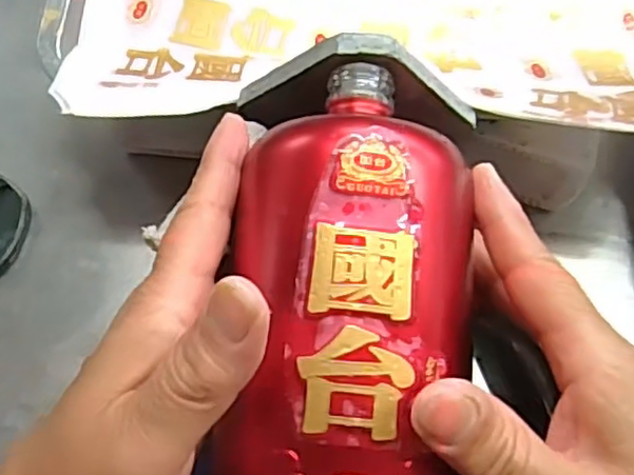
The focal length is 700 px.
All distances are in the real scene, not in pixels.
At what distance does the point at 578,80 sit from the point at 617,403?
0.643 ft

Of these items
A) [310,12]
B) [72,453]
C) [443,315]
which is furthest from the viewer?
[310,12]

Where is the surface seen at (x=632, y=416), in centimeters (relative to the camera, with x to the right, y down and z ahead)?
(8.7, 4.9, 20.0)

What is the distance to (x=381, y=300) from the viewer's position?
207 millimetres

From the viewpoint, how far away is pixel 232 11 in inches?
14.28

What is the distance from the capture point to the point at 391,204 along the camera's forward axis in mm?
214

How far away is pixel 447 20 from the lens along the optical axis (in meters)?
0.364

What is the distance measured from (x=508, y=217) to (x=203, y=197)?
3.98 inches

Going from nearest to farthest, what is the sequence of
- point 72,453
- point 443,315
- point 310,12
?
point 72,453
point 443,315
point 310,12

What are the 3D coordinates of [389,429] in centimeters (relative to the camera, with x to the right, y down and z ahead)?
(2.0, 5.4, 20.3)

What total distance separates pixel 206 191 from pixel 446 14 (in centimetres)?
19.7

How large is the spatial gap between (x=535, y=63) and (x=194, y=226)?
0.706 feet

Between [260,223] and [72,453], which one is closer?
[72,453]

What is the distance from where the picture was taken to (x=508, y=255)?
9.08 inches

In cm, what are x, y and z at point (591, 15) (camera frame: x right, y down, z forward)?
(14.4, -11.8, 37.2)

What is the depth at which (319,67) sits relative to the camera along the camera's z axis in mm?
264

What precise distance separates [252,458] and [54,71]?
20.9 centimetres

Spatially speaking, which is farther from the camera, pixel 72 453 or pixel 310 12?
pixel 310 12

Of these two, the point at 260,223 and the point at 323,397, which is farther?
the point at 260,223

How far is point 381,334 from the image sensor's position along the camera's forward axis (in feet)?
0.676

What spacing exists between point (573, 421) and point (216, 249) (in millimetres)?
120

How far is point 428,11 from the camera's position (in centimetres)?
36.5

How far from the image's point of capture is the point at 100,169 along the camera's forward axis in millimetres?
372
